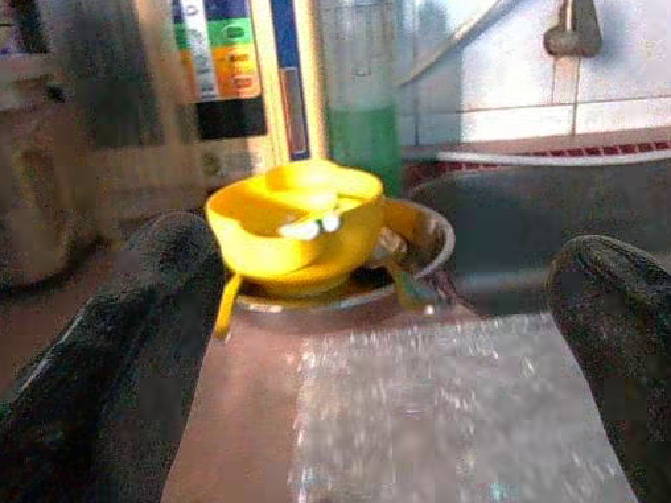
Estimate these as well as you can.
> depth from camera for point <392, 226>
14.7 inches.
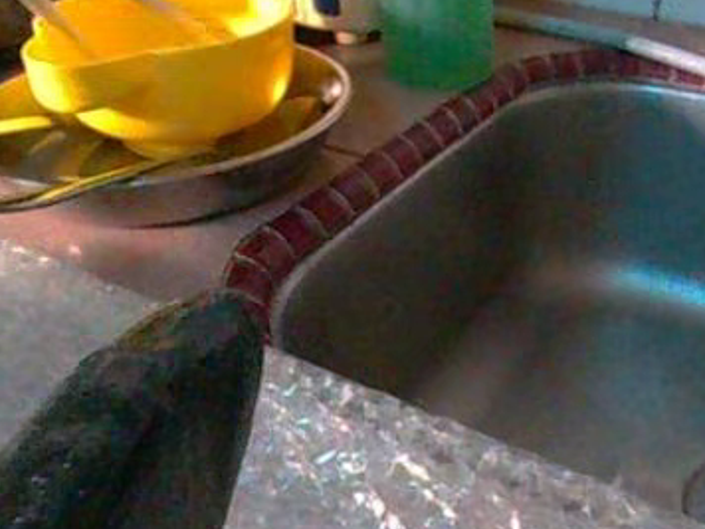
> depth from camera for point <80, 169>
13.4 inches.
